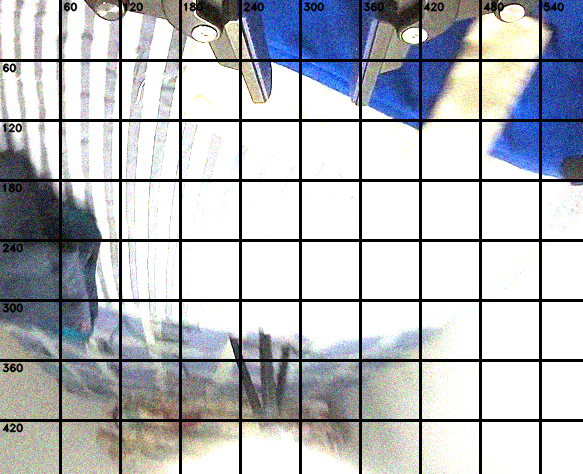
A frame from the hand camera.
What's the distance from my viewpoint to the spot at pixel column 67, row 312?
Close to 346mm.
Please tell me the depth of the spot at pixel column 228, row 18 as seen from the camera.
Roughly 66mm from the viewpoint.
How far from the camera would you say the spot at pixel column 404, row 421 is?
The spot at pixel column 404, row 421 sits about 759mm away.
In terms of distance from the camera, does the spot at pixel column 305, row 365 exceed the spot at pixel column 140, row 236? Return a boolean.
True
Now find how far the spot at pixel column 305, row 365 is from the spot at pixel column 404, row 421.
I'd say 342mm.
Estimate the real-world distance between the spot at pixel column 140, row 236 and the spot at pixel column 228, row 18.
Just about 319mm.
